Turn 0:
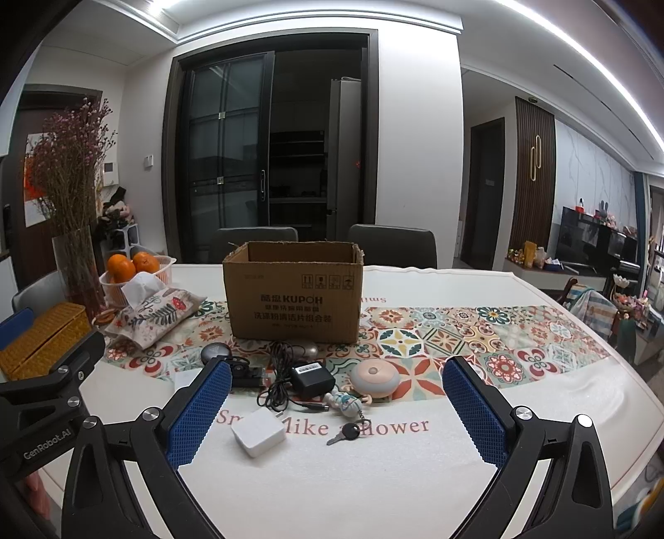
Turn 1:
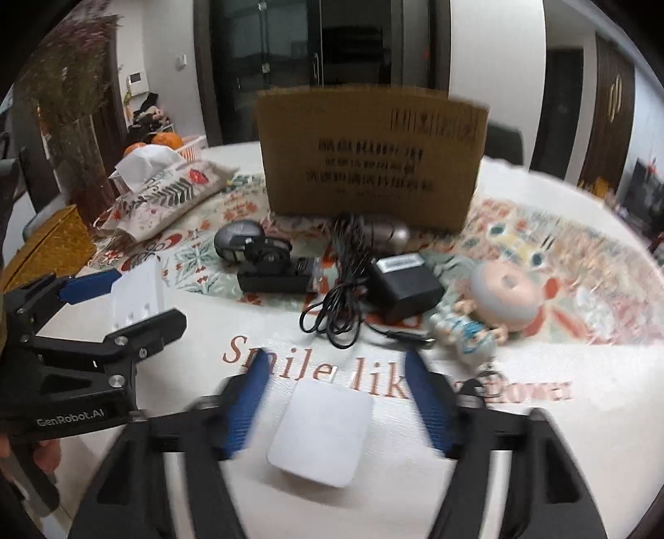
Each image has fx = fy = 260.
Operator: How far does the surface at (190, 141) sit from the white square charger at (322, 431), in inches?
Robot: 28.5 inches
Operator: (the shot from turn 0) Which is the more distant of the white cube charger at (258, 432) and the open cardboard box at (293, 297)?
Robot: the open cardboard box
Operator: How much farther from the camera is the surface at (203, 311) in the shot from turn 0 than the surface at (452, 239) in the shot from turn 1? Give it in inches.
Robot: 10.8 inches
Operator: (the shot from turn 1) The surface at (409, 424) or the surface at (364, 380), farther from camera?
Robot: the surface at (364, 380)
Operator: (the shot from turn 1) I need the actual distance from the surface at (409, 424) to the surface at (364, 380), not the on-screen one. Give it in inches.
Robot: 1.6 inches
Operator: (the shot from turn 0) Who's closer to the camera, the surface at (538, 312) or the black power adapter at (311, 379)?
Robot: the black power adapter at (311, 379)
